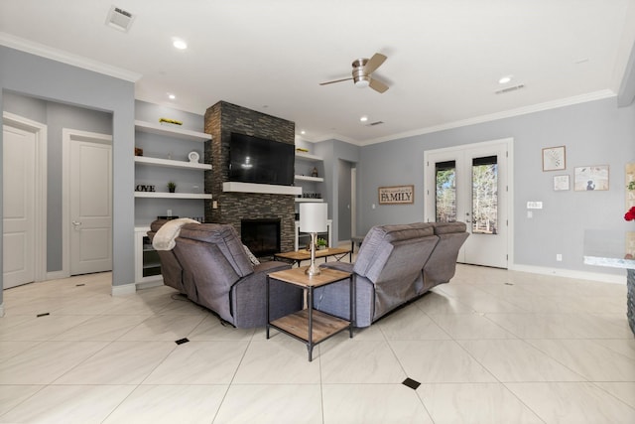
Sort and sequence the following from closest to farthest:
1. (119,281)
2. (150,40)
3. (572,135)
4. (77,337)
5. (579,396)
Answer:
(579,396) < (77,337) < (150,40) < (119,281) < (572,135)

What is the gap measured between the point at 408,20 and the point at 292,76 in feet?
5.53

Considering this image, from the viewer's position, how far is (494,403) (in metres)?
1.59

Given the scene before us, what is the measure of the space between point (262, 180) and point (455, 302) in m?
3.71

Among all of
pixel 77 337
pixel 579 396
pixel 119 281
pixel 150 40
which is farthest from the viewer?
pixel 119 281

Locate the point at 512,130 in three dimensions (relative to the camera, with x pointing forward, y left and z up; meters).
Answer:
(5.05, -3.51, 1.46)

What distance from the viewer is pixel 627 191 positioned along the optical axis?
4.03m

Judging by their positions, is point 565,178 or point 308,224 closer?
point 308,224

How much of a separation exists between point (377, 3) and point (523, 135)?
13.1ft

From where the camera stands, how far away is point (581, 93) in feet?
14.1

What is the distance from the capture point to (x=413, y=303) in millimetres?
3305

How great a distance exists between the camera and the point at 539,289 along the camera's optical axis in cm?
387

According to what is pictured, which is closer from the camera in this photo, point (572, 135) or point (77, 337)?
point (77, 337)

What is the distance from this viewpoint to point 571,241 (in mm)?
4488

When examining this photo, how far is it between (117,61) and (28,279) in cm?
340

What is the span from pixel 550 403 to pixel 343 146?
617 centimetres

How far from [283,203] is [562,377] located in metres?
4.77

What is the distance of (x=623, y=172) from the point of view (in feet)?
13.4

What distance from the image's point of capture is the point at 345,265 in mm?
2645

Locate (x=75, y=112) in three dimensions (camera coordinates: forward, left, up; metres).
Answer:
(4.56, 3.93, 1.61)

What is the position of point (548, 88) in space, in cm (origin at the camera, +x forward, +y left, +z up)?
(414, -341, 182)

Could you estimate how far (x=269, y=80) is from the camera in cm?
396

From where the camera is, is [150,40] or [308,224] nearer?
[308,224]
